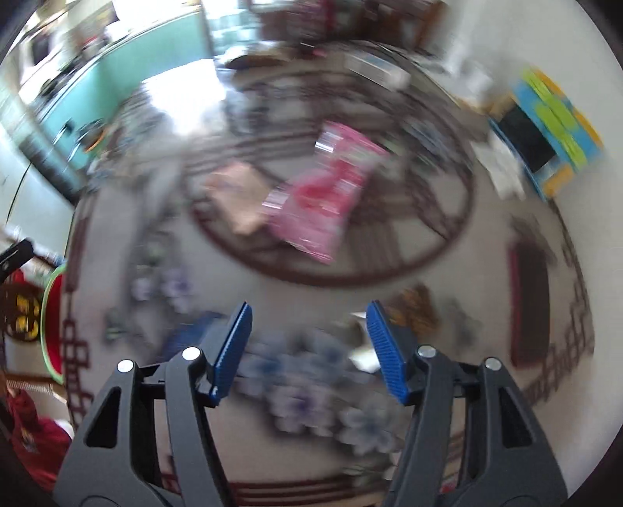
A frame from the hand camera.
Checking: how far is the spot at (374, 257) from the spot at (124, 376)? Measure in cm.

22.7

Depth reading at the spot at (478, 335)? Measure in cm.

20.1

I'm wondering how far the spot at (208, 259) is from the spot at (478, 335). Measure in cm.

30.5

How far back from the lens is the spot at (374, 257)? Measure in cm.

23.7

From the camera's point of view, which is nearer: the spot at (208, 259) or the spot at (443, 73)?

spot at (208, 259)

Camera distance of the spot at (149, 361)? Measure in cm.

18.8

